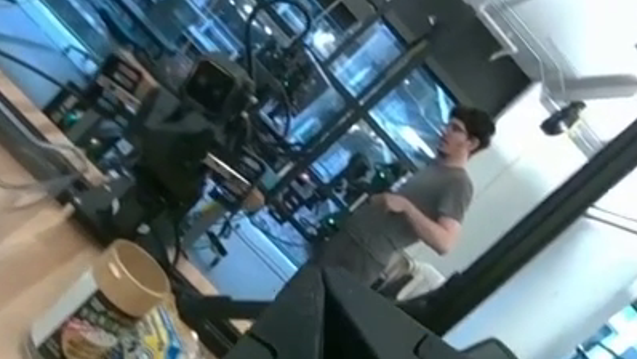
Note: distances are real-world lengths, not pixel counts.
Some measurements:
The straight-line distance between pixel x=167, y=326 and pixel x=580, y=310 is 12.7 ft.
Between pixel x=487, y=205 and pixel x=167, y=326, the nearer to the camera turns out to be pixel x=167, y=326.
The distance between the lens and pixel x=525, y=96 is 13.0 ft.
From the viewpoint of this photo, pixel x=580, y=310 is 12.2 ft away.
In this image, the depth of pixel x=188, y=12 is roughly 13.8 ft.
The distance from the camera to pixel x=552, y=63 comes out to 12.5 ft.
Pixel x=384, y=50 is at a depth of 12.7 ft.
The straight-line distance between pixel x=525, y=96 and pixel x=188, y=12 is 8.9 ft.
